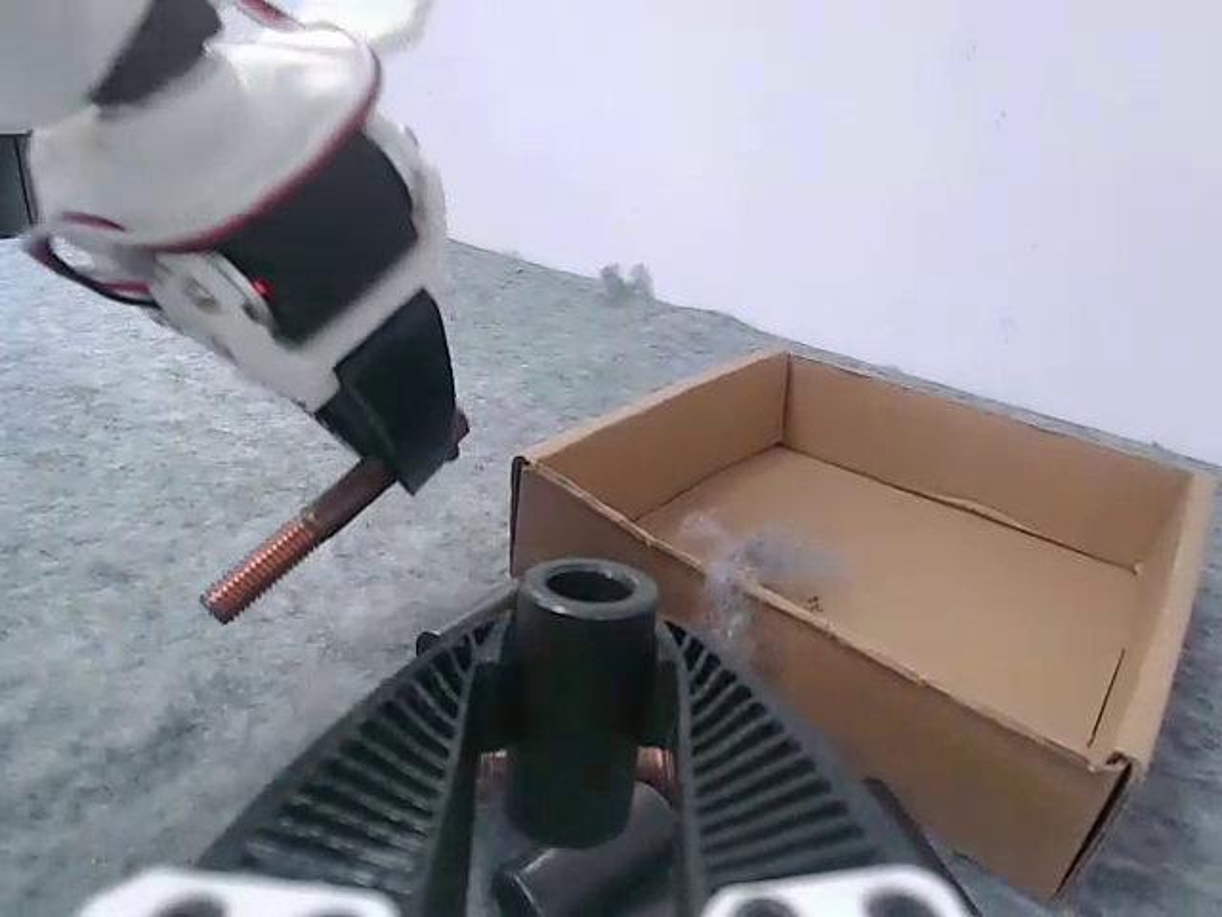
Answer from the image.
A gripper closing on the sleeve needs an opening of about 2 centimeters.
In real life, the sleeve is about 4 centimeters long.
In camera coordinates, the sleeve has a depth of 11 centimeters.
